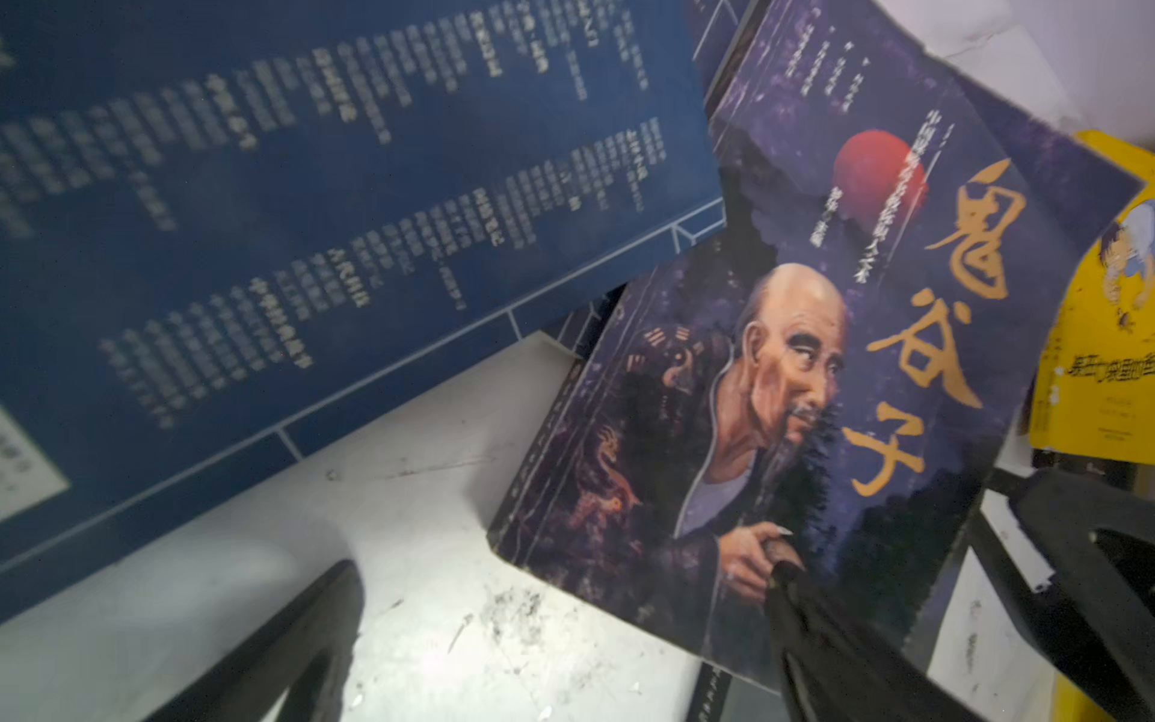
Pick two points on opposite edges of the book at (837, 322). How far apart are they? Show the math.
Physical span ≈ 20.9 cm
Endpoints: (676, 643), (959, 80)
Span in the image = sqrt((959 - 676)^2 + (643 - 80)^2) = 630 px
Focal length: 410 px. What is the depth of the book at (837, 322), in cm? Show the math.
Depth = focal length * physical span / span in the image = 410 * 20.9 / 630 = 13.6 cm
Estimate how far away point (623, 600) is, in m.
0.111
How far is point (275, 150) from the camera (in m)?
0.070
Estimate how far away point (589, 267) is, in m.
0.100
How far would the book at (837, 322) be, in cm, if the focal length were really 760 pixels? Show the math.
Depth = focal length * physical span / span in the image = 760 * 20.9 / 630 = 25.2 cm
